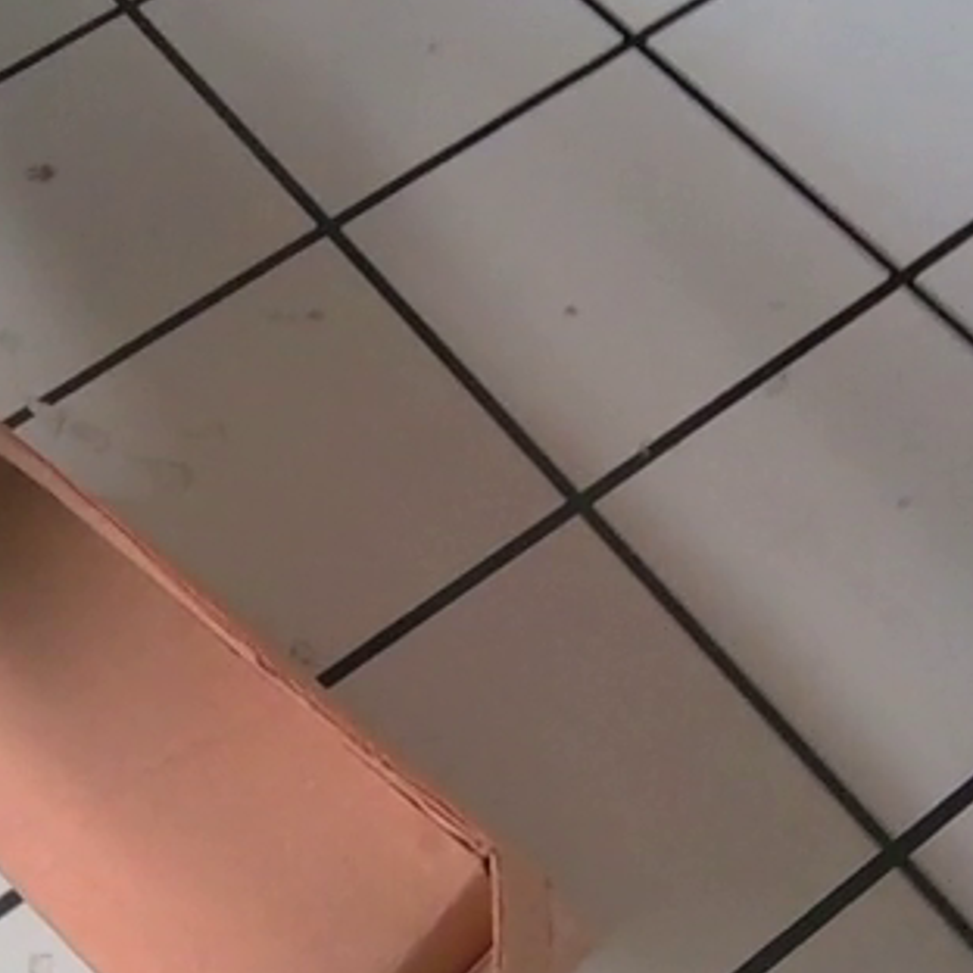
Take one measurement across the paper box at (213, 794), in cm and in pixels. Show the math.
Physical size ≈ 4.2 cm
Endpoints: (79, 954), (307, 684)
Size in pixels = √((307 - 79)² + (954 - 684)²) = 353 px
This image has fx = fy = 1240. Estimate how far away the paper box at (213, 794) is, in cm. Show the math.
Distance from the camera = focal length · physical size / size in pixels = 1240 · 4.2 / 353 = 14.8 cm
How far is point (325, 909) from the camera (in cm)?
13.9
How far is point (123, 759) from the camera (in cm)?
14.8
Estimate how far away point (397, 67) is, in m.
0.33
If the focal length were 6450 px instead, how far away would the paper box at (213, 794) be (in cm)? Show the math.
Distance from the camera = focal length · physical size / size in pixels = 6450 · 4.2 / 353 = 76.7 cm
